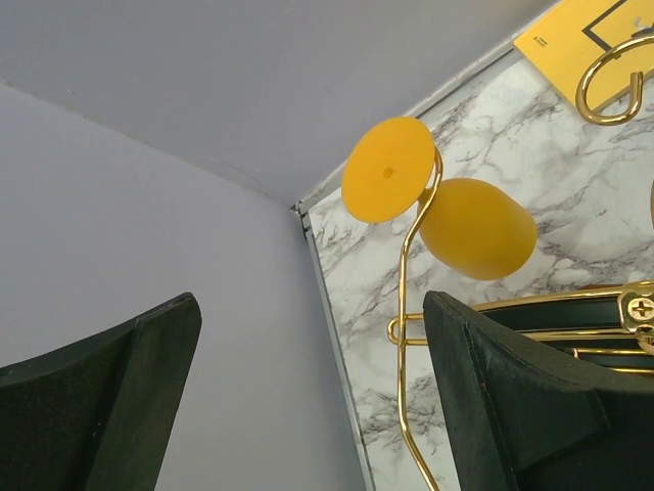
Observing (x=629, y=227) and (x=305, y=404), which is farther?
(x=305, y=404)

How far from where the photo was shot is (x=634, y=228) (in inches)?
15.10

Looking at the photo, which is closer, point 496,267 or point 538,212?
point 496,267

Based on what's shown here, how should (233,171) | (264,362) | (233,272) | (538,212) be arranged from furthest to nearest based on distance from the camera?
(233,171), (233,272), (264,362), (538,212)

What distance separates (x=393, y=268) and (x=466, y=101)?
246 millimetres

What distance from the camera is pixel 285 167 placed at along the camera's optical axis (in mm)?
651

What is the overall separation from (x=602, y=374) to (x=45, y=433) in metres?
0.100

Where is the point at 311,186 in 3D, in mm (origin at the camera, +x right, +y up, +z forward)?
(-34, 112, 702)

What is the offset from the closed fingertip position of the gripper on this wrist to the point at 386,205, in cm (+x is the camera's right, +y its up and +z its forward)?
(4.3, 4.8, 10.8)

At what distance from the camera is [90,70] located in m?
0.438

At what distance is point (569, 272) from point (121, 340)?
0.431 m

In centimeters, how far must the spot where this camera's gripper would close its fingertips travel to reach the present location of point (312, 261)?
54.7

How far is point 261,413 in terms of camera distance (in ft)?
1.519

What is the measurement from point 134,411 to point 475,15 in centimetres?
56.3

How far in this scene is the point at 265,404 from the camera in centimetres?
47.4

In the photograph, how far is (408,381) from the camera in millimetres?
491

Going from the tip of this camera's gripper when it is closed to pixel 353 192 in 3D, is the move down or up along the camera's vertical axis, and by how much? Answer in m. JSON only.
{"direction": "up", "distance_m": 0.059}

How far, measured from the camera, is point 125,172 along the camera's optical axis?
48.6 cm

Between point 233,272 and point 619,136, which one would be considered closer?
point 619,136

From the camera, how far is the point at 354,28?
474mm

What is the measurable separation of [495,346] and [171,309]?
0.092 metres

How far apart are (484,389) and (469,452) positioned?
0.023m

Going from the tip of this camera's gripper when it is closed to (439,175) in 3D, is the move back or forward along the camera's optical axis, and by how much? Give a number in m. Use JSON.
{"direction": "forward", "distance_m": 0.092}

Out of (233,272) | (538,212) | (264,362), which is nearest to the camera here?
(538,212)

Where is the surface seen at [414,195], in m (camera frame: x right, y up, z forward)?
(0.051, 0.033, 0.243)

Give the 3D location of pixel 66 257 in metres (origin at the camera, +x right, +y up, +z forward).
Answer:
(-0.253, -0.006, 0.381)

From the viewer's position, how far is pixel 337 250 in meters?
0.620
